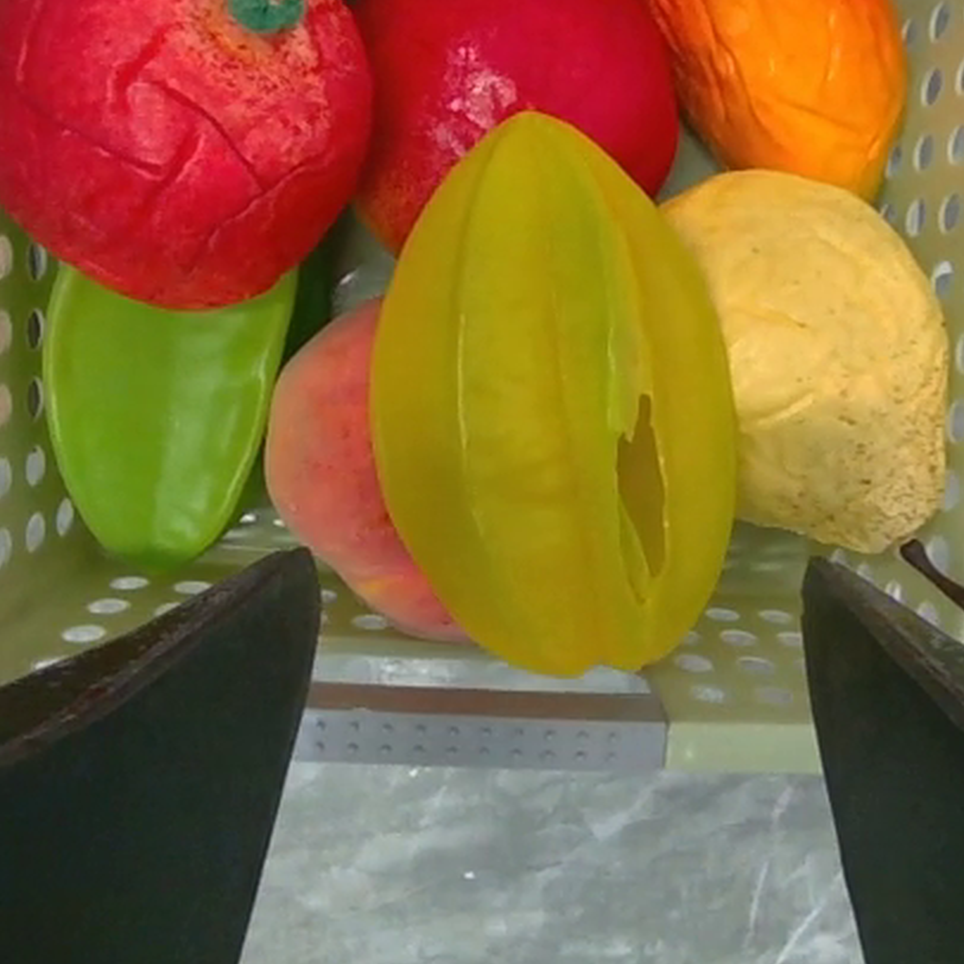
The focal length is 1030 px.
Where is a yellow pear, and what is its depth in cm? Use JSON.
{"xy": [832, 357], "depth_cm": 19.4}
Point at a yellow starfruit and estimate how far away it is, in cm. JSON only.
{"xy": [547, 392], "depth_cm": 15.6}
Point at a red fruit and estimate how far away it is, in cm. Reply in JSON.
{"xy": [167, 108], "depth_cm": 15.4}
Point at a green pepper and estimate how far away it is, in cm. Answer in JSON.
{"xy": [155, 416], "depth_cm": 21.3}
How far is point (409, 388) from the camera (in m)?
0.165
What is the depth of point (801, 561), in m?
0.287
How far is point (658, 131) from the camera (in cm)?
21.5
